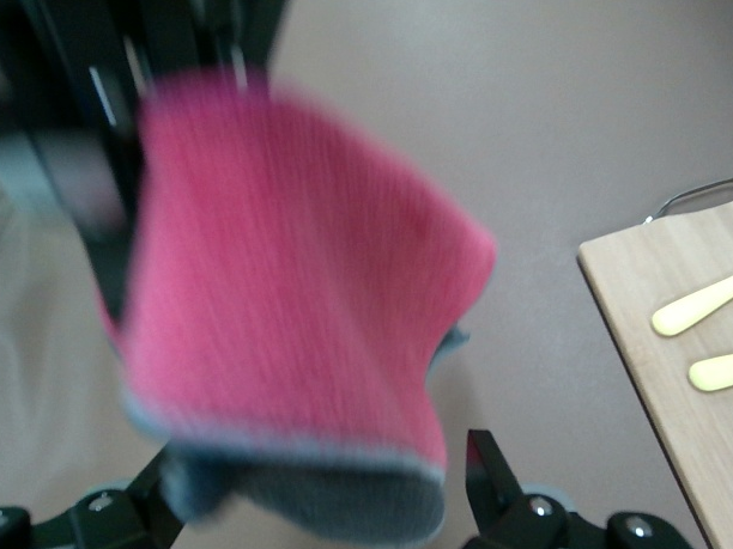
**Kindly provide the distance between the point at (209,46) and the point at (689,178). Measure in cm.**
43.2

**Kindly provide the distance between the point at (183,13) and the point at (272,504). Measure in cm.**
13.2

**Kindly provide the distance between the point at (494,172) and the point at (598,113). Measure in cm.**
11.8

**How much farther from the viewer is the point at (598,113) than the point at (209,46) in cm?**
32.7

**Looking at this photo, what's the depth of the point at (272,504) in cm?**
12.3

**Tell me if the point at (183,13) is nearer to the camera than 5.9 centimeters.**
No

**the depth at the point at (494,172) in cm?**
46.4

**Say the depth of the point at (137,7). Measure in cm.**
11.9

